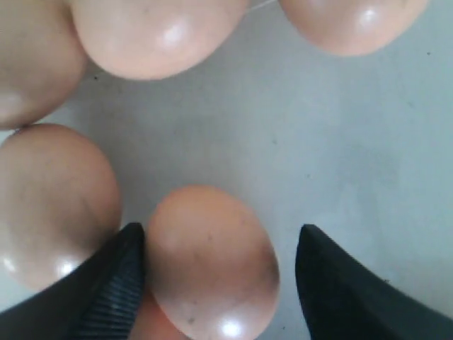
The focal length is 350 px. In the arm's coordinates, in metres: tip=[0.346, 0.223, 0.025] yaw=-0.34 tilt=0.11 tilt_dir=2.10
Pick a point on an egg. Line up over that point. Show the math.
Egg: pixel (209, 263)
Spot straight below the gripper: (223, 248)
Gap right in the picture: about -0.002 m
Gap up in the picture: about 0.009 m (as if seen from straight overhead; perspective puts the point's pixel below the landing spot)
Picture right, in the arm's axes = (cos(yaw), sin(yaw)) = (cos(-0.34), sin(-0.34)) = (0.943, -0.333)
Picture up, in the arm's axes = (-sin(yaw), cos(yaw)) = (0.333, 0.943)
Move = gap right * picture right + gap up * picture up = -0.002 * (0.943, -0.333) + 0.009 * (0.333, 0.943) = (0.001, 0.009) m
Target = tip + move = (0.346, 0.223) + (0.001, 0.009) = (0.347, 0.232) m
Length of the move = sqrt(0.001^2 + 0.009^2) = 0.009 m
Lined up already (within 0.02 m)? 0.009 < 0.02, so yes
